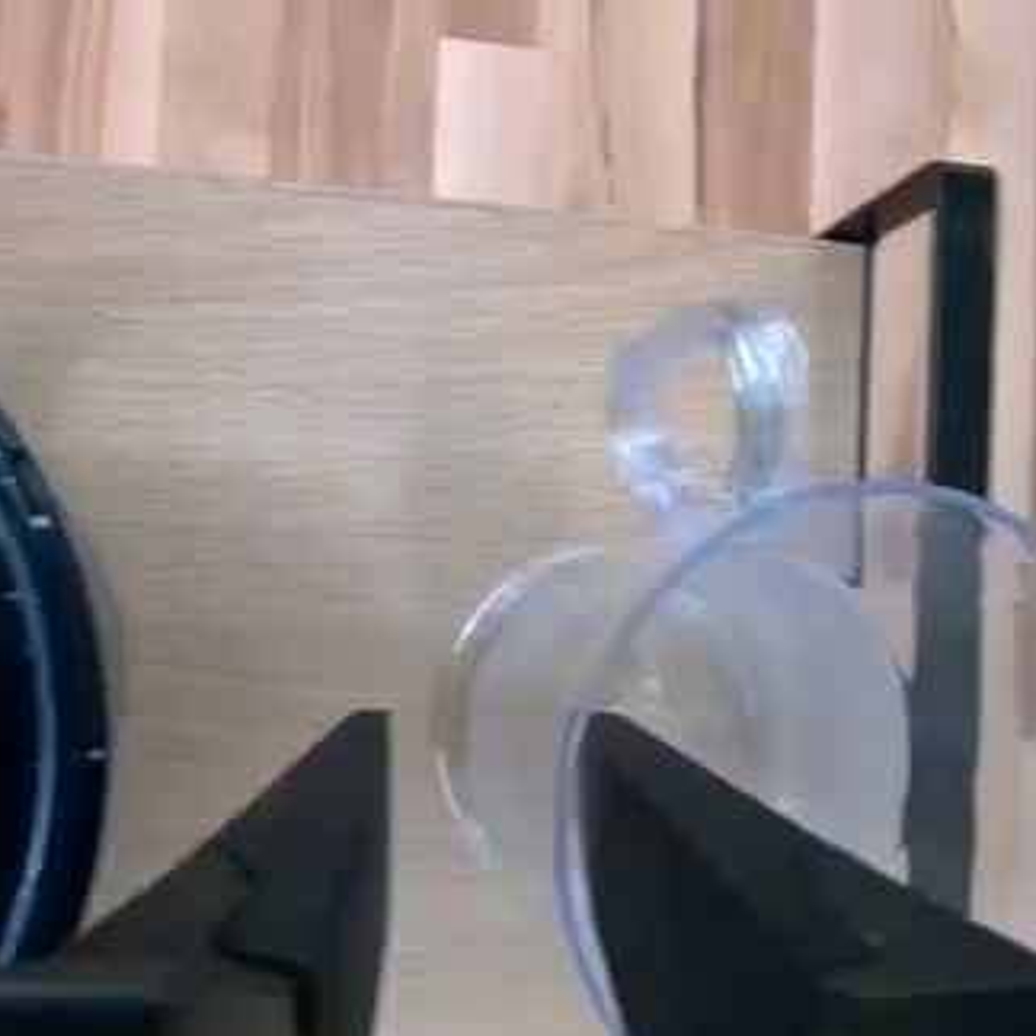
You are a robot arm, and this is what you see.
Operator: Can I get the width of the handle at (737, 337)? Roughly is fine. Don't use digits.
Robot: Thirty-six millimetres.
